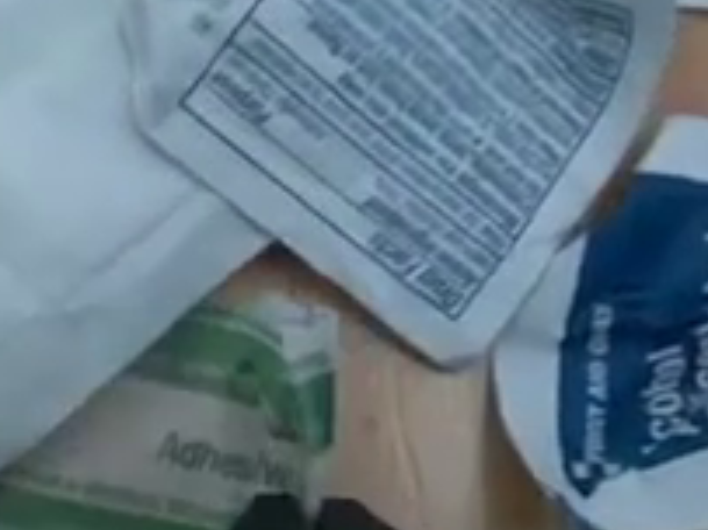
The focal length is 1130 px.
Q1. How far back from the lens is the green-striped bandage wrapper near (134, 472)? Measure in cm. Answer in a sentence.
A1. From the viewpoint of this photo, the green-striped bandage wrapper near (134, 472) is 9.6 cm away.

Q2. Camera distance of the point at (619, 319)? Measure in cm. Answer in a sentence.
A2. In this image, the depth of the point at (619, 319) is roughly 10.0 cm.

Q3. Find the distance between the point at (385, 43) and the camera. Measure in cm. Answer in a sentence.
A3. The point at (385, 43) lies at roughly 10.0 cm from the camera.

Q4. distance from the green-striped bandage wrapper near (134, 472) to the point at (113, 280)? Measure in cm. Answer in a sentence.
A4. In the real scene, the green-striped bandage wrapper near (134, 472) and the point at (113, 280) are separated by 1.7 cm, point to point.

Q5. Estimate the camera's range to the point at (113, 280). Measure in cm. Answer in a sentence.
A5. In camera coordinates, the point at (113, 280) has a depth of 9.3 cm.

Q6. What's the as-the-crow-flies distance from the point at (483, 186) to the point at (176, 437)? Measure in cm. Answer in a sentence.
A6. A straight line from the point at (483, 186) to the point at (176, 437) would be 3.4 cm long.

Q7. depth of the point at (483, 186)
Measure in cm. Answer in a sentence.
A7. The z-distance from the camera to the point at (483, 186) is 10.0 cm.

